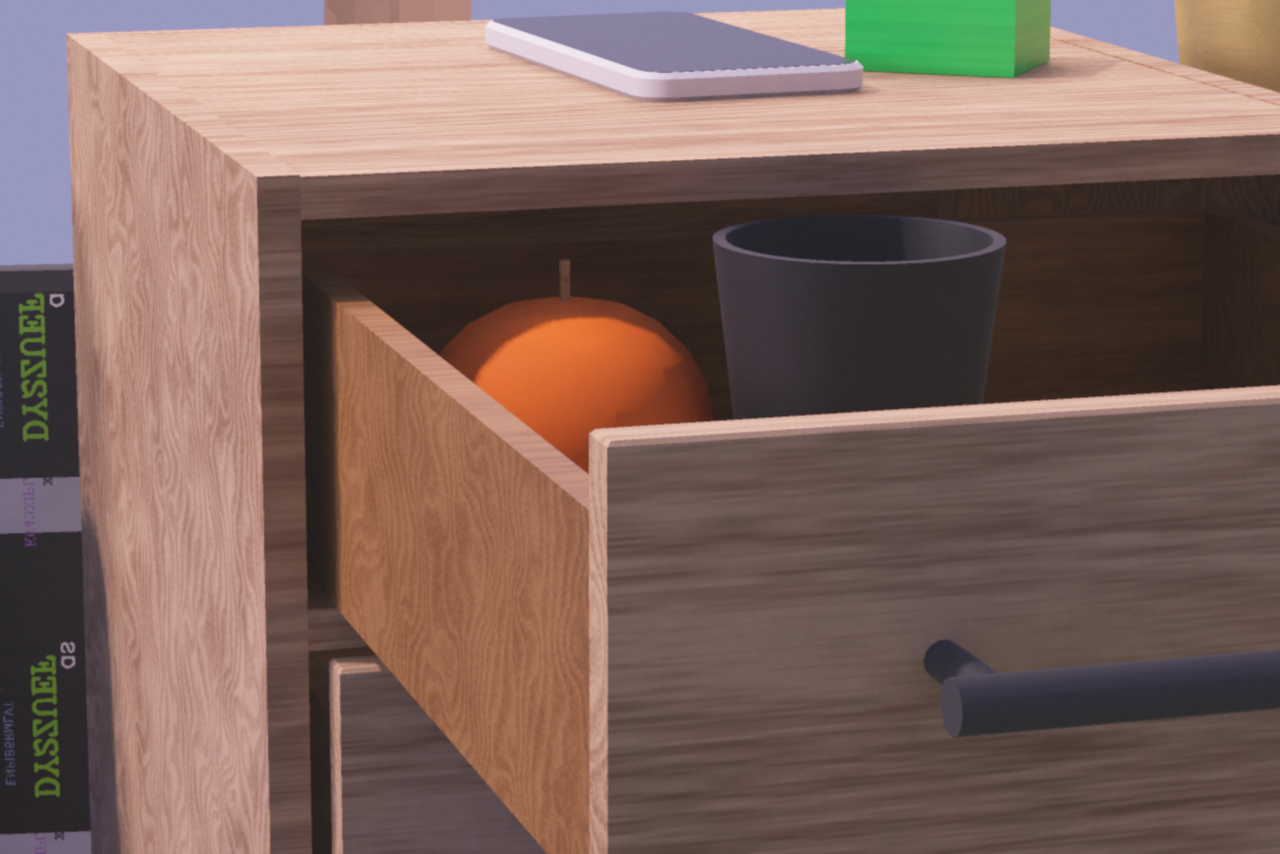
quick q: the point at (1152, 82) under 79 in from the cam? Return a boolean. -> True
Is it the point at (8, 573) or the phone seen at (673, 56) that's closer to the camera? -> The phone seen at (673, 56) is nearer the lens.
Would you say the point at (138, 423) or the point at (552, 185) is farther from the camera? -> The point at (138, 423) lies farther out.
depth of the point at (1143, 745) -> It's 29.6 in away.
